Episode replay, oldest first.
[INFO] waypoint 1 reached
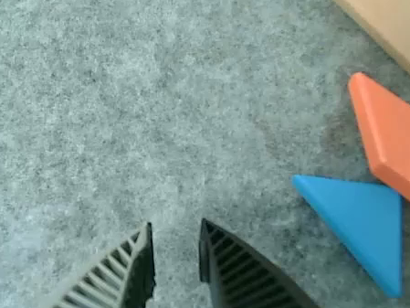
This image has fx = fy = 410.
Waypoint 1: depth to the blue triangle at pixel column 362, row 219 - 0.122 meters.
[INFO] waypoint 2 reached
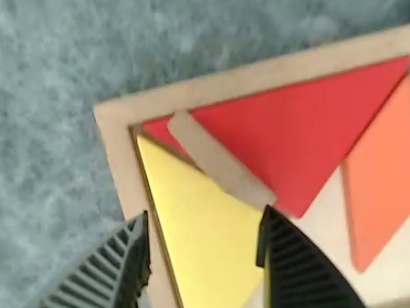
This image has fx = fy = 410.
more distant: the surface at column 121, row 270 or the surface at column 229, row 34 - The surface at column 229, row 34.
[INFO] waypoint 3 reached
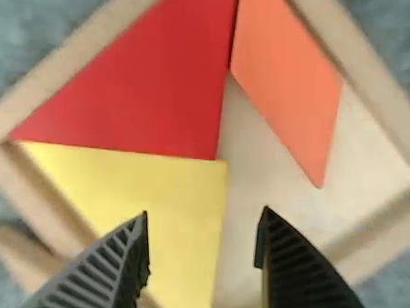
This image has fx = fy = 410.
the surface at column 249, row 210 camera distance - 0.137 meters.
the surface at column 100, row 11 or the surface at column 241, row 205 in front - The surface at column 100, row 11.
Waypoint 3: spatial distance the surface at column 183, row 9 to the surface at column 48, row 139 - 0.056 meters.
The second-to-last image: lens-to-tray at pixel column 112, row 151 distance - 0.133 meters.
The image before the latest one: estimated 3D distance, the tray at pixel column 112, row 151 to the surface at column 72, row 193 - 0.023 meters.
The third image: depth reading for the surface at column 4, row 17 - 0.123 meters.
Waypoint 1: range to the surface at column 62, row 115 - 0.141 meters.
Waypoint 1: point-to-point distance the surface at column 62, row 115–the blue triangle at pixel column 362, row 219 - 0.102 meters.
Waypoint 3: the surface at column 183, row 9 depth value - 0.117 meters.
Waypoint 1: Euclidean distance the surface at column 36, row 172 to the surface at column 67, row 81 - 0.033 meters.
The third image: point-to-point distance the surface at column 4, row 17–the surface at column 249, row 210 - 0.096 meters.
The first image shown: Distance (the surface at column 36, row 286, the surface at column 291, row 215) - 0.085 meters.
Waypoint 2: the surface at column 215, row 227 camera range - 0.138 meters.
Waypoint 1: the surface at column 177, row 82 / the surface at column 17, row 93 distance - 0.057 meters.
